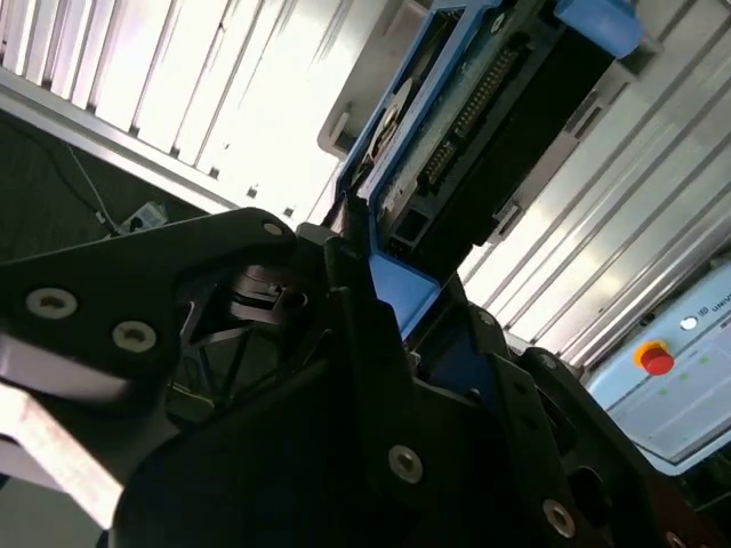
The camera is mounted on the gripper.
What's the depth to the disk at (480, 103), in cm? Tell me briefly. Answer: From the lens, the disk at (480, 103) is about 11.0 centimetres away.
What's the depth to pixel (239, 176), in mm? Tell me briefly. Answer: The distance from the camera to pixel (239, 176) is 429 millimetres.
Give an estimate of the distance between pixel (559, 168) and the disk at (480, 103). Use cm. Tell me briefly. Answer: Between pixel (559, 168) and the disk at (480, 103), the distance is 34.7 centimetres.
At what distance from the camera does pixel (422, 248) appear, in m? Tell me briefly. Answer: The depth of pixel (422, 248) is 0.122 metres.
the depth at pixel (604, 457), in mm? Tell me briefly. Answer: Seen from the camera, pixel (604, 457) lies at a depth of 96 millimetres.
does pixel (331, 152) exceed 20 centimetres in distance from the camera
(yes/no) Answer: Yes
